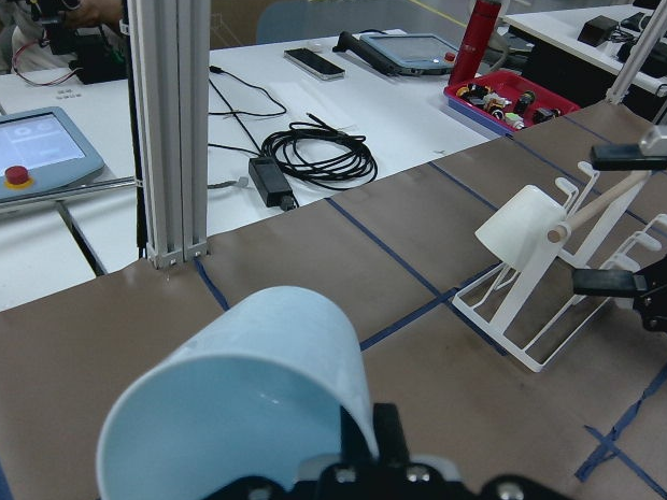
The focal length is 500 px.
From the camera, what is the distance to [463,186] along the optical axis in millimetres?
859

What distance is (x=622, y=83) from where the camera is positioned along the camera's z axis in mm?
1214

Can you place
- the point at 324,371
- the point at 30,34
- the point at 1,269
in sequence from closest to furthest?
the point at 324,371, the point at 1,269, the point at 30,34

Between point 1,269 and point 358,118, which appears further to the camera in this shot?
point 358,118

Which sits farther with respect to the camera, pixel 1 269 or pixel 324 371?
pixel 1 269

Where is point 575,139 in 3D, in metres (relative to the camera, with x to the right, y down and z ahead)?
(0.526, -0.241, 1.085)

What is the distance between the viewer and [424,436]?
1.624ft

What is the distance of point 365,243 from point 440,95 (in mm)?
761

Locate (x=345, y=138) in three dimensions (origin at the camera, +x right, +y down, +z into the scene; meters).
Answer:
(0.025, -0.229, 1.024)

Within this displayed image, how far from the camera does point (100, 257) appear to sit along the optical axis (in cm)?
68.9

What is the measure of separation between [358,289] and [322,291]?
4.8 centimetres

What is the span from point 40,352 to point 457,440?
42.1 cm

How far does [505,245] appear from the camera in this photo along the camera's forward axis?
0.564 m

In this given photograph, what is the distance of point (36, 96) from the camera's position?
962 millimetres

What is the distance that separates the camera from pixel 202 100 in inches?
18.93

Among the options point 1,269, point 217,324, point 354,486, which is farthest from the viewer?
point 1,269

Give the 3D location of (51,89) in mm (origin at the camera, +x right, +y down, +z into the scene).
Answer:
(-556, -316, 987)

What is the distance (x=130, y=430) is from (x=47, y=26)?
1.075 metres

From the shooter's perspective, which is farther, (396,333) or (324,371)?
(396,333)

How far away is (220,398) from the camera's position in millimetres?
185

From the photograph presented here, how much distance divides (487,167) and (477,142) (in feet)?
0.813

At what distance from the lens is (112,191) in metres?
0.793

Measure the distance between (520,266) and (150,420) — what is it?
0.480 meters
